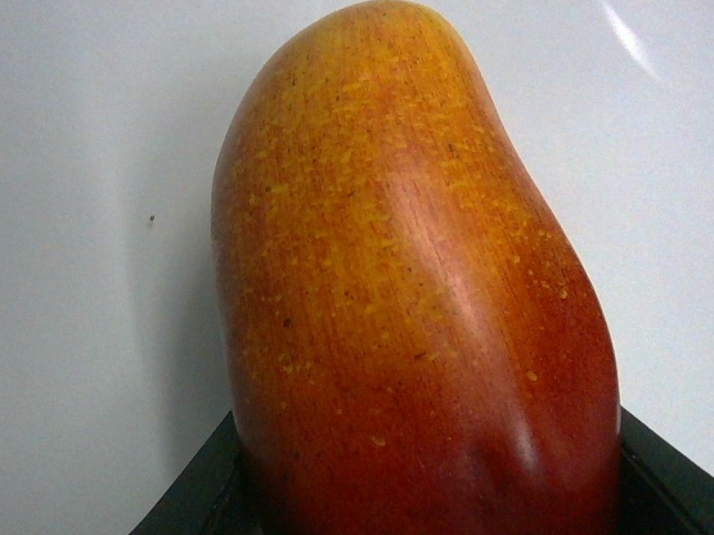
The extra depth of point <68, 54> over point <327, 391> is 67 mm.
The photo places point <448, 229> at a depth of 65 mm.
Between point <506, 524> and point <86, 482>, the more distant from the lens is point <86, 482>.
